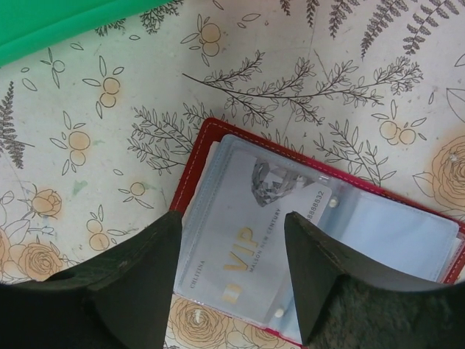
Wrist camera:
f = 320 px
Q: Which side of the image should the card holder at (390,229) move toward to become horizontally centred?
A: left
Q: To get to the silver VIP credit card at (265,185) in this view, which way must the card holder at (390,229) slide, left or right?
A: left
